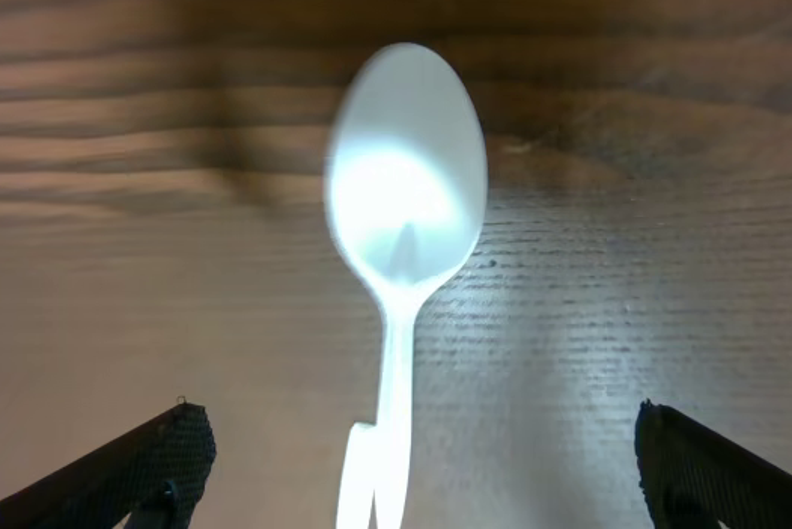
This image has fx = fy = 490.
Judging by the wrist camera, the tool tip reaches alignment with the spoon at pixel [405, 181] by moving up.
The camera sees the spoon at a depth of 11.6 cm.
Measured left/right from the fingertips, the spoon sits 0.2 cm to the left.
